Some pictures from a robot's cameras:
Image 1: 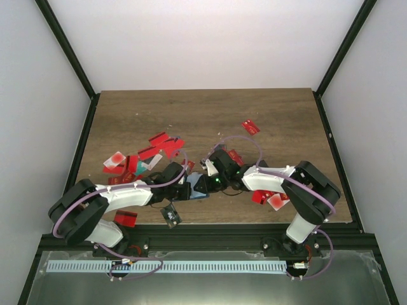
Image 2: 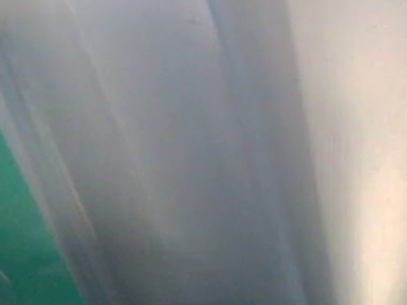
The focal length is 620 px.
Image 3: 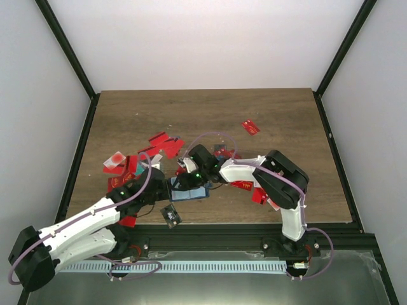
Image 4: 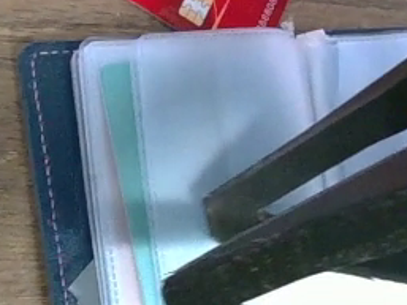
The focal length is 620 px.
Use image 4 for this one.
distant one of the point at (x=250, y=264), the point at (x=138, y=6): The point at (x=138, y=6).
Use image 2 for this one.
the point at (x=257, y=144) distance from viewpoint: 8.1 centimetres.
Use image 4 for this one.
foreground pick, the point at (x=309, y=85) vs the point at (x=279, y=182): The point at (x=279, y=182).
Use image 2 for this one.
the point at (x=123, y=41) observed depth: 7.9 centimetres.
